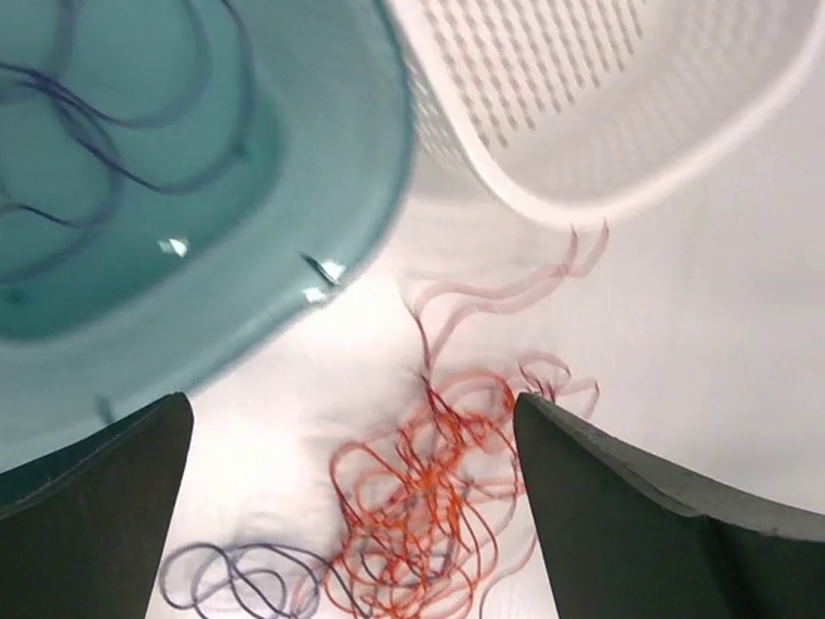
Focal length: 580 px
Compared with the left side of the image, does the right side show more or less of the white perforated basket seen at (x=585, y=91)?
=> more
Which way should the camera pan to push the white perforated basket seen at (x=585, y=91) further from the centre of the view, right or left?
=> left
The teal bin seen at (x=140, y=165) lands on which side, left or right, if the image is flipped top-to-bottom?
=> left
